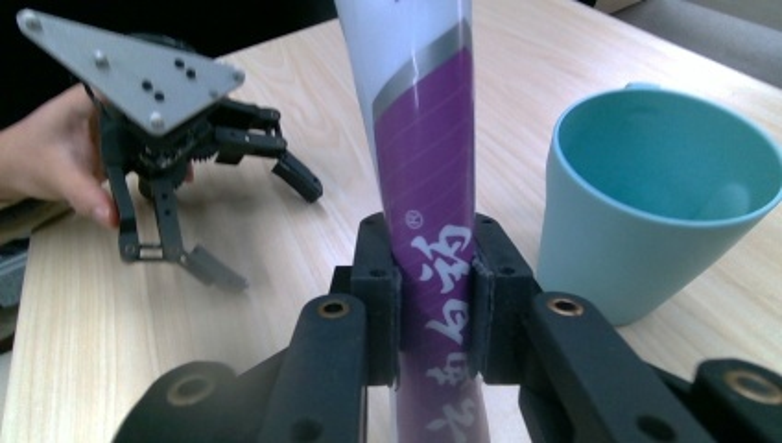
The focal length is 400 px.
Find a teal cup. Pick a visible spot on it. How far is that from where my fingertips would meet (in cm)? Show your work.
Where the fingertips would meet: pixel (422, 244), depth ≈ 11.2 cm
Teal cup: pixel (663, 165), depth ≈ 20.9 cm
Ahead = object depth - fingertip depth = 20.9 - 11.2 = 9.7 cm
Right of the fingertips ≈ 13.4 cm
Down from the fingertips ≈ -3.6 cm
Straight-line distance = √(ahead² + right² + down²) = √(9.7² + 13.4² + (-3.6)²) = 16.9 cm
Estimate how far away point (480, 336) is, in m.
0.080
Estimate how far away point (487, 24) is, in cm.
46.9
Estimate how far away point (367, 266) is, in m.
0.079
